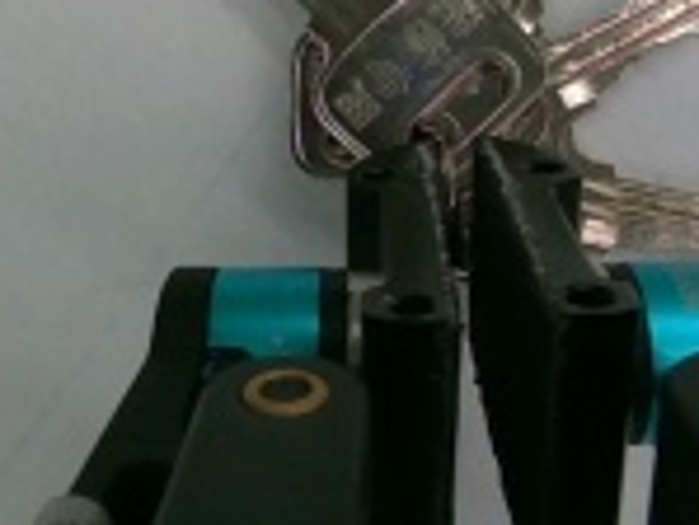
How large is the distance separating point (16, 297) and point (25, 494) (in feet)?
0.076

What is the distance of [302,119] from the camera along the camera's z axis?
4.74 inches

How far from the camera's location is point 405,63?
0.111 meters

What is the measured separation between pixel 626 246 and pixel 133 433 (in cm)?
6.7

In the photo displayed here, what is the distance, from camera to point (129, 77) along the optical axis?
12.2cm

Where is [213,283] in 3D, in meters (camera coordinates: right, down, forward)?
(-0.012, 0.002, 0.088)

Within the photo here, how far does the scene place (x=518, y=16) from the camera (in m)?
0.119

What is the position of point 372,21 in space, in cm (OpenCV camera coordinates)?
(0.3, -2.9, 11.9)

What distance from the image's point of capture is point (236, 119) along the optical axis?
4.80 inches

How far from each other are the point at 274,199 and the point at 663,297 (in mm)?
53

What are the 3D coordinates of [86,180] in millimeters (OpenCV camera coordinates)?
(-31, -10, 122)

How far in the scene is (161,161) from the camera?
4.80 inches

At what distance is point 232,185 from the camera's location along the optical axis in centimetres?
12.2

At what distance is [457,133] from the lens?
0.333 ft

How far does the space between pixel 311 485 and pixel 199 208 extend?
66 mm

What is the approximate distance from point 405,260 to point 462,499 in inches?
1.74

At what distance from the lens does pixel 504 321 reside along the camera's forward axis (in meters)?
0.087

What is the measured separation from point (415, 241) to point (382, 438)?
17 millimetres
